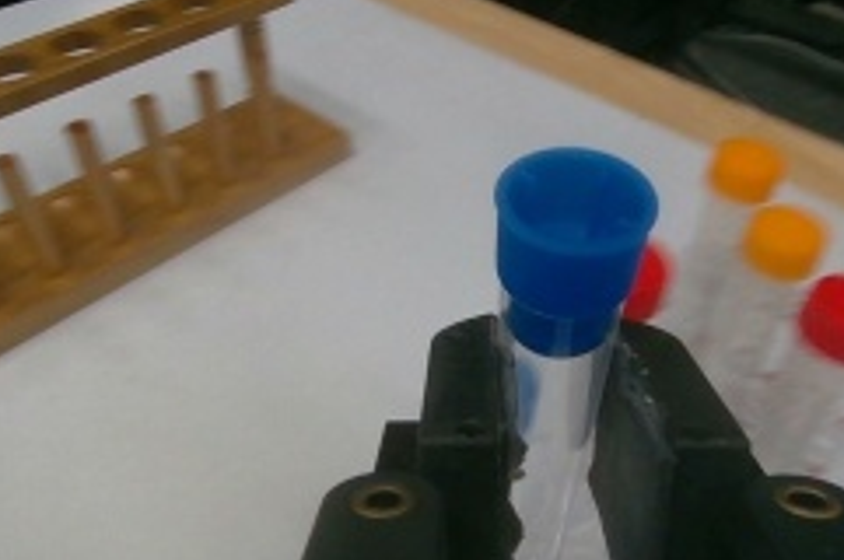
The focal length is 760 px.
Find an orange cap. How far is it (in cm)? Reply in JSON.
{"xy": [747, 169], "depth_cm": 21.9}
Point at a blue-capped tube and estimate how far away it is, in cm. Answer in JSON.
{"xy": [576, 201], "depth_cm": 6.8}
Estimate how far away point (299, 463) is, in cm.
28.5
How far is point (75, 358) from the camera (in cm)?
31.4
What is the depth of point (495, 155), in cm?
43.0
